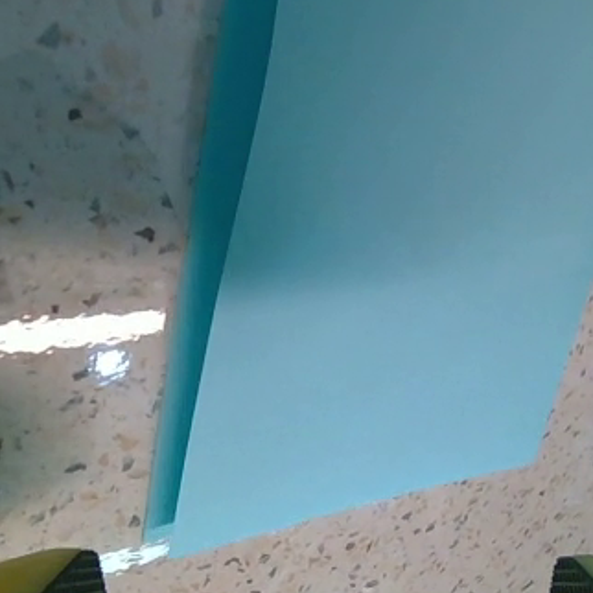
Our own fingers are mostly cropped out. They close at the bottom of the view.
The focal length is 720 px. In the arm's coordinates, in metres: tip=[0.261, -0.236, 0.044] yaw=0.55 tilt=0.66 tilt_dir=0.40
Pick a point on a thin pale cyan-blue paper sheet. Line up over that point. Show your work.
Thin pale cyan-blue paper sheet: pixel (470, 32)
Going straight down, the gripper lands at: (197, 441)
Error right in the image ≈ 0.053 m
Error up in the image ≈ 0.056 m
Image right, in the arm's axes = (cos(yaw), sin(yaw)) = (cos(0.55), sin(0.55)) = (0.853, 0.523)
Image up, in the arm's axes = (-sin(yaw), cos(yaw)) = (-0.523, 0.853)
Move = error right · image right + error up · image up = 0.053 · (0.853, 0.523) + 0.056 · (-0.523, 0.853) = (0.016, 0.075) m
New position = tip + move = (0.261, -0.236) + (0.016, 0.075) = (0.277, -0.161) m
Distance to move = √(0.016² + 0.075²) = 0.077 m
Lined up before moving (within 0.02 m)? 0.077 ≥ 0.02, so no
